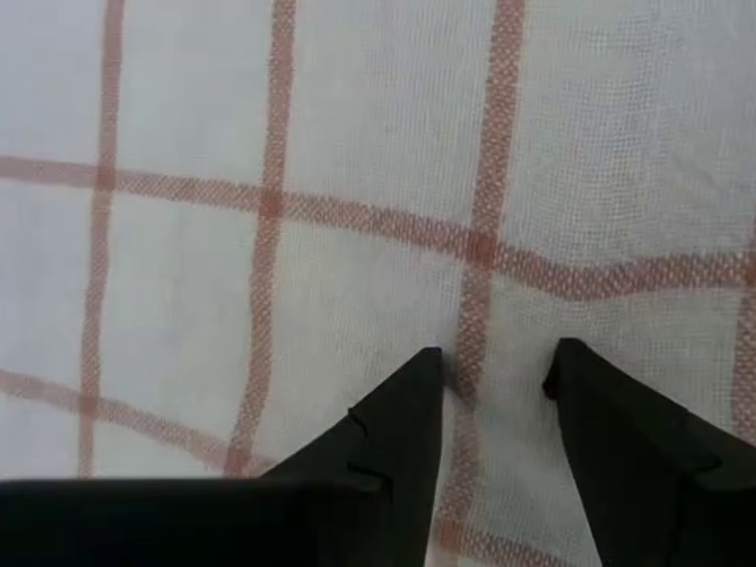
What planar nudge makes the fingers point straight at the cloth at <293, 188> (inches)?

left: 1.8 inches / up: 1.4 inches

What's the approach distance from the fingertips to the cloth at <293, 188> (inches)?

0.7 inches

